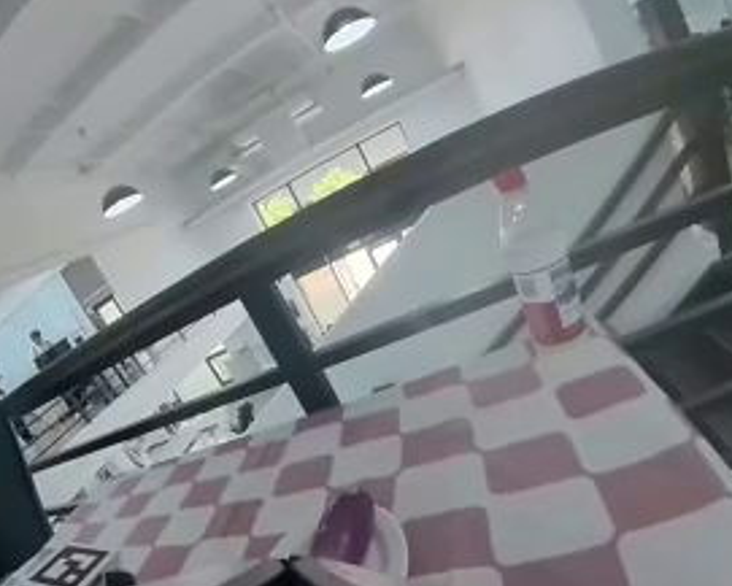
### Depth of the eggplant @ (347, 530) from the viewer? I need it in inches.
12.6 in

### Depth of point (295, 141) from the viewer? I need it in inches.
239.0 in

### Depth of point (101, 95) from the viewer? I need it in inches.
154.4 in

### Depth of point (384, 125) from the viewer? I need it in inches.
234.9 in

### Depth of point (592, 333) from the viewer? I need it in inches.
20.0 in

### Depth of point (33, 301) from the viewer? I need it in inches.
166.4 in

